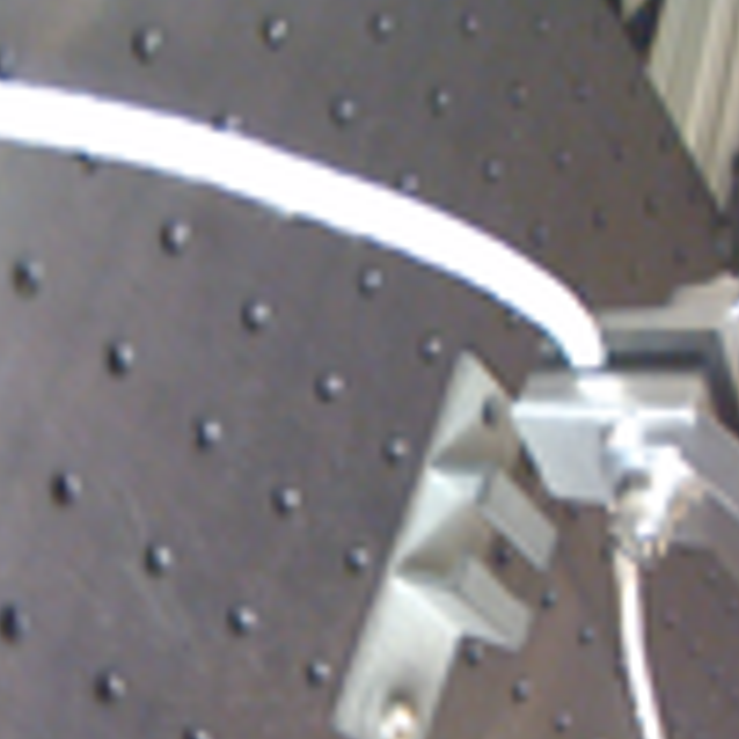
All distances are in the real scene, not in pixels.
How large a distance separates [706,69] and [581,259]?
0.166 metres

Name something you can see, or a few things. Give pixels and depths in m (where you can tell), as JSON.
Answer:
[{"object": "grey clip", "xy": [457, 589], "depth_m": 0.183}, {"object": "cable", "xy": [296, 186]}]

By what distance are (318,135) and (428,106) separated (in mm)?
39

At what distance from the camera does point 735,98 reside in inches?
14.20

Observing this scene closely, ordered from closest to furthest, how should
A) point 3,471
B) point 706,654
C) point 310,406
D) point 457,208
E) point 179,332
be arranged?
point 3,471 < point 179,332 < point 310,406 < point 457,208 < point 706,654

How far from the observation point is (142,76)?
16.7 centimetres

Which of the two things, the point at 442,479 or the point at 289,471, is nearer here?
the point at 289,471

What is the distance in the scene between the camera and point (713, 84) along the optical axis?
35.4 cm

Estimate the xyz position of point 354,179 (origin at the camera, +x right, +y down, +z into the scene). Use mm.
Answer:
(-4, -38, 201)

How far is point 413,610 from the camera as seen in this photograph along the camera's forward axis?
0.677 ft

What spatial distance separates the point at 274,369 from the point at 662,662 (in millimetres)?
191

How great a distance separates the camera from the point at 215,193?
0.177 meters

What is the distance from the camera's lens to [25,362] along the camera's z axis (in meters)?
0.151

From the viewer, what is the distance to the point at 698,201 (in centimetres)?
30.6

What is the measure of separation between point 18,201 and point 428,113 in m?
0.116

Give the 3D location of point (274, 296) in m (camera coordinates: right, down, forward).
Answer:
(-0.023, -0.013, 0.186)

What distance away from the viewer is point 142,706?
163mm

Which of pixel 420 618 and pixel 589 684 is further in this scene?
pixel 589 684
